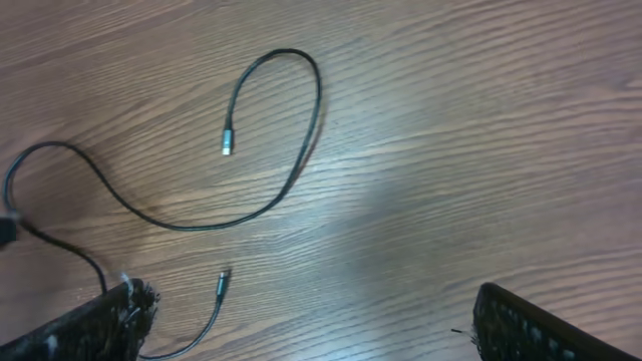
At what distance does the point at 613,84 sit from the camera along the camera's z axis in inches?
13.14

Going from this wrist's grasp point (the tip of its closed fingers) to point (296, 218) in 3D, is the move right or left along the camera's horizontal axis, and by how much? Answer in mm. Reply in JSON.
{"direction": "left", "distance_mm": 24}

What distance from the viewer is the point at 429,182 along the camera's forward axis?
0.35 meters

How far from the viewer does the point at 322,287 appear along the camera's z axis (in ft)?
1.19

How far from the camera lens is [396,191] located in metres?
0.36

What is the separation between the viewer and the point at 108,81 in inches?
15.60

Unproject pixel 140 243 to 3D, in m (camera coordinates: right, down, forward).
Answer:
(-0.212, 0.077, 0.387)

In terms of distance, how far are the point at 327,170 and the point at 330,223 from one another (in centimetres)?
5.8

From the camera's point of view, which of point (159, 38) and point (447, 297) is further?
point (159, 38)

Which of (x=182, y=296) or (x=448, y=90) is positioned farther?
(x=182, y=296)

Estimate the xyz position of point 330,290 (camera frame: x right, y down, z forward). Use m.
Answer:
(0.014, 0.124, 0.362)

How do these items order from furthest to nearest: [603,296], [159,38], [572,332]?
1. [159,38]
2. [603,296]
3. [572,332]

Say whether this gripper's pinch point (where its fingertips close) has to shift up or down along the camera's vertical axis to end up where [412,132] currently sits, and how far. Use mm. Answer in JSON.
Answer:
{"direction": "up", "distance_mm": 85}

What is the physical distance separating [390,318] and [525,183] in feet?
0.67

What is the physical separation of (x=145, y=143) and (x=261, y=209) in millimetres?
162

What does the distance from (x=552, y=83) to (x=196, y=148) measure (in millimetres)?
398

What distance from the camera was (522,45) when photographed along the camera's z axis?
0.34m

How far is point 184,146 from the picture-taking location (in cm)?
38.4

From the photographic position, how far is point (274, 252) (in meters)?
0.37

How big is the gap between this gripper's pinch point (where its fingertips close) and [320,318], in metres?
0.29

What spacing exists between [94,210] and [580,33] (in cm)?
58.4

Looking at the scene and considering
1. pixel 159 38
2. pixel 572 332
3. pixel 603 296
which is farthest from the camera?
pixel 159 38

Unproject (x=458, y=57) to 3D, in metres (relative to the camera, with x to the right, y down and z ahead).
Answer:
(0.153, -0.132, 0.351)

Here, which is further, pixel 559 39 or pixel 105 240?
pixel 105 240

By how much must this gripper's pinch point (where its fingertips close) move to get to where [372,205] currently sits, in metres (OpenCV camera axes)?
(0.060, -0.006, 0.263)

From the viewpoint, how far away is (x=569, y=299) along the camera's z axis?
334 millimetres

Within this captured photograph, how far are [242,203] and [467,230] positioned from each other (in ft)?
0.82
